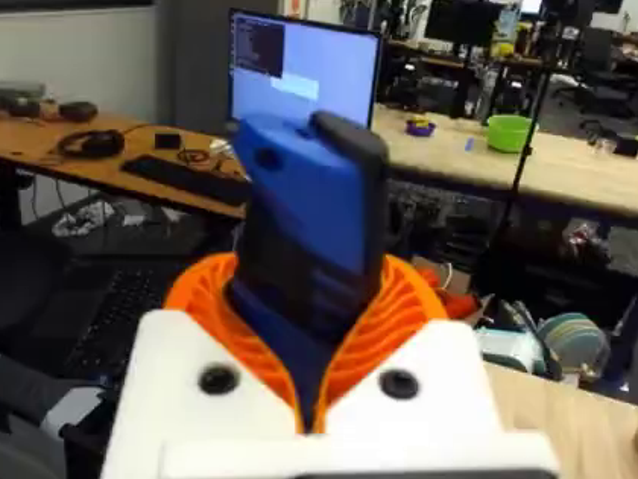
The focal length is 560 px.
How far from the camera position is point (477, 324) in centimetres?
120.7

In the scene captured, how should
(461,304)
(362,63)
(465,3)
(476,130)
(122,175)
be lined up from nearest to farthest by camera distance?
(461,304) < (362,63) < (122,175) < (476,130) < (465,3)

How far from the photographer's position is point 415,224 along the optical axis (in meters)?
3.151

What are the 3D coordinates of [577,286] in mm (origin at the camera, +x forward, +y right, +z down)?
(2416, 1092, 198)

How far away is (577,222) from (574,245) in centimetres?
50.2

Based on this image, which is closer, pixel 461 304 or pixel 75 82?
pixel 461 304

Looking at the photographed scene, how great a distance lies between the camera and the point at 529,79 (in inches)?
137.37

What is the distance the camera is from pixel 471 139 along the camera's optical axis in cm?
274.7

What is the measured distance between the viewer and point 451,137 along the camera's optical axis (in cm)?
272.8

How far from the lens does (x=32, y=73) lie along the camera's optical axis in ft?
7.881

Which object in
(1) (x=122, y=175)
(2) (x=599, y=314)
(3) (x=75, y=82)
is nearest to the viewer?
(1) (x=122, y=175)

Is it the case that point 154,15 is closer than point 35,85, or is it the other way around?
point 35,85

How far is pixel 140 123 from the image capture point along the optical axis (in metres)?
2.072

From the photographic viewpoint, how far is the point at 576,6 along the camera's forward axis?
577.7 centimetres

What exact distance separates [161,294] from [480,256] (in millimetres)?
1937

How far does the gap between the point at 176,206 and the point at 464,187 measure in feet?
4.020

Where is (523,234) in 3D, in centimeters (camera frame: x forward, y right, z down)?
(280.1, 100.5, -2.4)

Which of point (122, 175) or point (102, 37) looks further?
point (102, 37)

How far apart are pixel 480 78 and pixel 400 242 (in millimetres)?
3081

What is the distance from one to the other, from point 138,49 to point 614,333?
2817 millimetres

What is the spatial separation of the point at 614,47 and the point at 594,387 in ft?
16.633

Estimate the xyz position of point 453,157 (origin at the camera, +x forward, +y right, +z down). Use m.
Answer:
(2.456, 0.585, -0.360)

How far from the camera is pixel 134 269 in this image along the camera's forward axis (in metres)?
1.049
